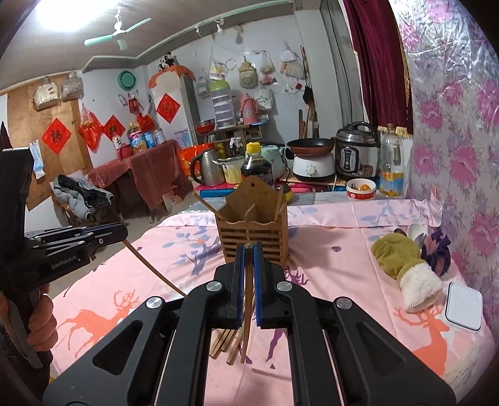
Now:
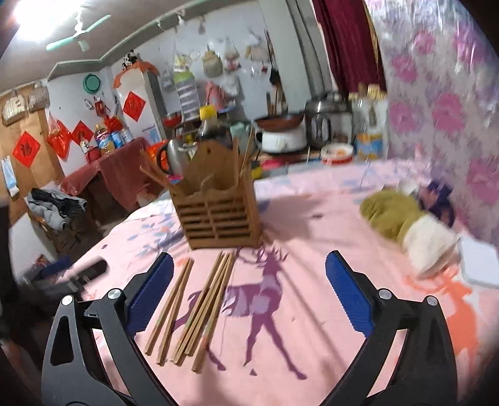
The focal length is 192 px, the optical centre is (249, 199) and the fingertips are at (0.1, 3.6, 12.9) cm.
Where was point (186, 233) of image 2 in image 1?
[224, 251]
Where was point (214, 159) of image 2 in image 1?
[256, 192]
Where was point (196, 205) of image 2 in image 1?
[237, 231]
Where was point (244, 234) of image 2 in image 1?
[274, 259]
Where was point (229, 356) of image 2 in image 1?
[255, 353]
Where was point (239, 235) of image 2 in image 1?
[270, 259]
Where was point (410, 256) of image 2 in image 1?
[404, 294]
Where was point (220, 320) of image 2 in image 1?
[251, 326]
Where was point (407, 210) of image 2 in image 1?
[409, 256]
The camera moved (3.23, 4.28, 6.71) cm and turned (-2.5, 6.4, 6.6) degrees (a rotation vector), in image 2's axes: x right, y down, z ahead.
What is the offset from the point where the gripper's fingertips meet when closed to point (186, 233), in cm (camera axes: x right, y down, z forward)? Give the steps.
Same point in image 1: (224, 251)
Lens distortion: too large to triangulate
Estimated depth: about 36.1 cm
Right of the camera: about -12.5 cm
Down from the camera: about 6.7 cm
From the fingertips = (right, down, depth) - fingertips = (-12.5, 6.7, 36.1) - (0.1, 3.6, 12.9) = (-12.6, 3.1, 23.2) cm
Is that point where the fingertips would close? no
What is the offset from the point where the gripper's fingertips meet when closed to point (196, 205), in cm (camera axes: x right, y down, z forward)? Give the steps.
Same point in image 1: (237, 231)
Lens distortion: too large to triangulate
Estimated depth: about 33.1 cm
Right of the camera: about -9.5 cm
Down from the camera: about 1.0 cm
From the fingertips = (right, down, depth) - fingertips = (-9.5, 1.0, 33.1) - (0.1, 3.6, 12.9) = (-9.6, -2.6, 20.2) cm
Is that point where the fingertips would close? no
